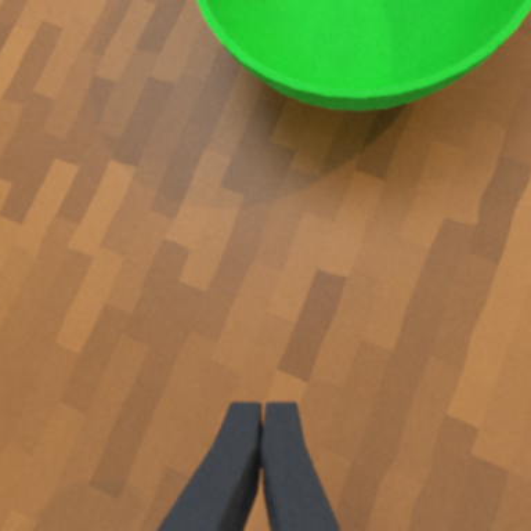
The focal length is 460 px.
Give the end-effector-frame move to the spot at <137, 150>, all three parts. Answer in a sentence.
The arm brings its fingertips to the spot at <137, 150> by translating the gripper 6.2cm left, 6.6cm up and 10.2cm forward.
